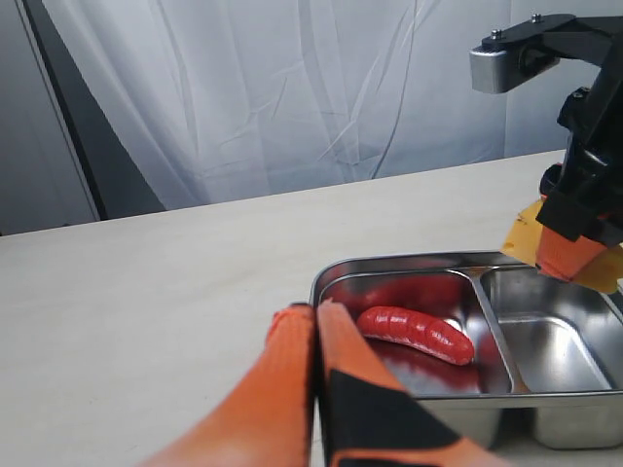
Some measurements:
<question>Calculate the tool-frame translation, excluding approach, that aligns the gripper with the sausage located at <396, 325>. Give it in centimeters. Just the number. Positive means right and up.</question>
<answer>(6.9, -15.3)</answer>
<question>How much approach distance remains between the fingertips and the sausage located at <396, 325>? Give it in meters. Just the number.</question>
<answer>0.235</answer>
